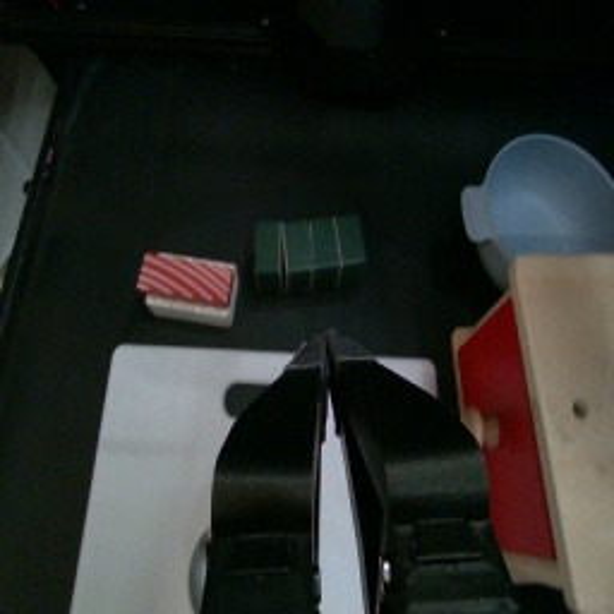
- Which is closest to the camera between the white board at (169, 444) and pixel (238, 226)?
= white board at (169, 444)
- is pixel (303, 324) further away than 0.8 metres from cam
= no
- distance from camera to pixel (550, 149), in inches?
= 13.9
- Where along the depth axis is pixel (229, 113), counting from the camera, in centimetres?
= 41.4
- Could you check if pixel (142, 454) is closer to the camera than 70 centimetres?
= yes
